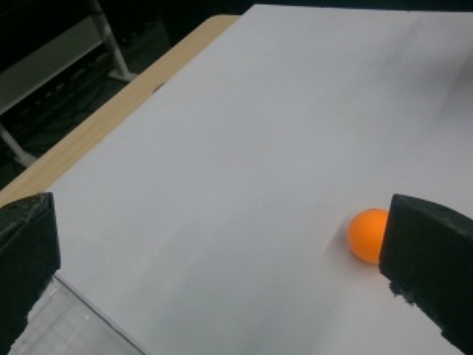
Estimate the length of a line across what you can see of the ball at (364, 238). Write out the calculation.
Real size ≈ 3.7 cm
Edge pixels: (360, 259), (370, 209)
Size in the image = √((370 - 360)² + (259 - 209)²) = 51 px
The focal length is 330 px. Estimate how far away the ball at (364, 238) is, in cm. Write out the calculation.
Depth = focal length · real size / size in the image = 330 · 3.7 / 51 = 23.9 cm
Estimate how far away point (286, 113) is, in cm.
39.1
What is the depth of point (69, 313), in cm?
28.9
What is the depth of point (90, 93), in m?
1.992
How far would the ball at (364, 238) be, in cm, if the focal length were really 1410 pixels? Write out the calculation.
Depth = focal length · real size / size in the image = 1410 · 3.7 / 51 = 102.3 cm
